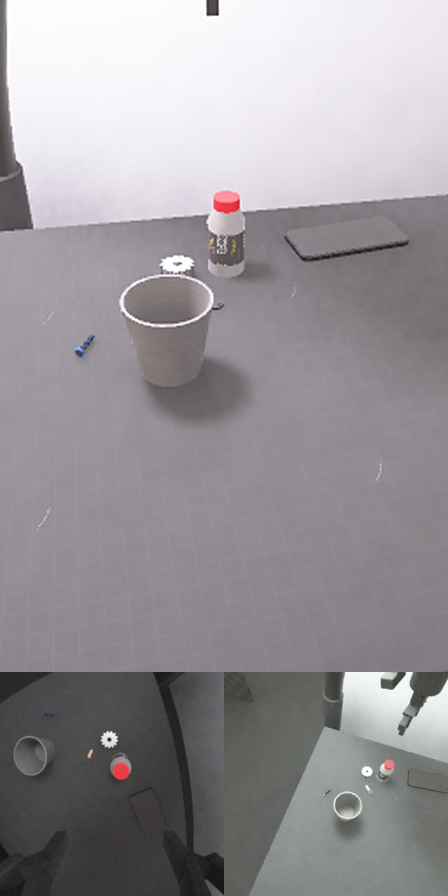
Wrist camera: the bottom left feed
[request] Checking: how far is the cup at [32, 754] from my camera right now?
[reply] approx. 35.8 cm
[request] Which would the camera see as farther away: point [138, 887] or the key at [88, 758]?
[reply] point [138, 887]
[request] If I drew a straight line from the bottle at [120, 767] to the gear at [106, 741], how long would it be?
[reply] approx. 9.2 cm
